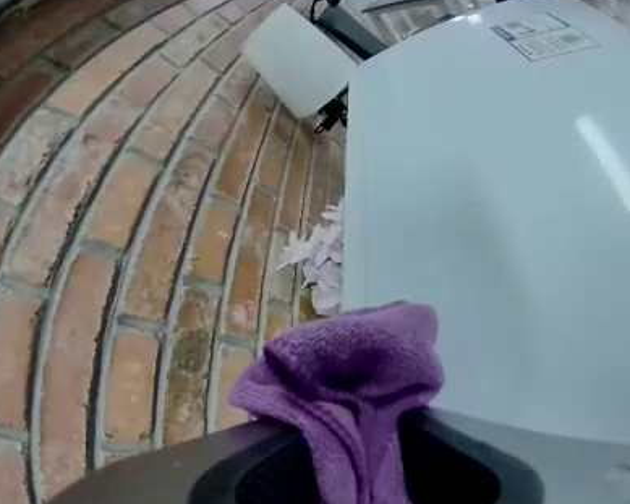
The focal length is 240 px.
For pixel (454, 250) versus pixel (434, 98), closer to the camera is pixel (454, 250).
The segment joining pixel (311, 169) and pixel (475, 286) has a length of 47.5 centimetres.
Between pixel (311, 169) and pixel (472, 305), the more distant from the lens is pixel (311, 169).
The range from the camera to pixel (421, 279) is 12.9 centimetres.
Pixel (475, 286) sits 10.7 centimetres from the camera.
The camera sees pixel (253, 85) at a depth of 45.9 centimetres.
